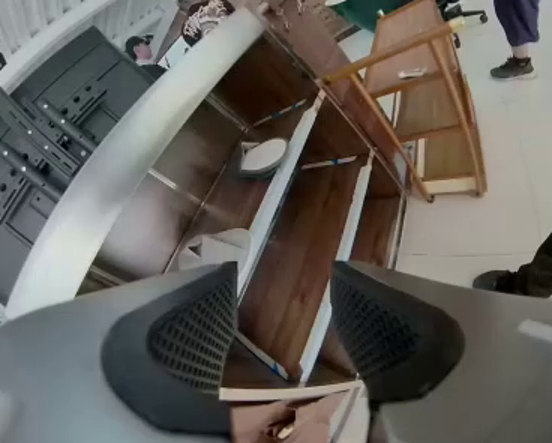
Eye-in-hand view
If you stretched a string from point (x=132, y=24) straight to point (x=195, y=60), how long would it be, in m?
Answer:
About 4.913 metres.
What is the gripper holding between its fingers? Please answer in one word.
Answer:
Nothing
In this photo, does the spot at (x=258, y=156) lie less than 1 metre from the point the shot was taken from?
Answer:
Yes.
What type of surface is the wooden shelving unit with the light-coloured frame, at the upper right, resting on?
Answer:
A white tiled floor
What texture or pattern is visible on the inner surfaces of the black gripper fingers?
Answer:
A grid-like, ridged texture
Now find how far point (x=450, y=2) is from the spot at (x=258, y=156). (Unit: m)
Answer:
About 1.826 metres.
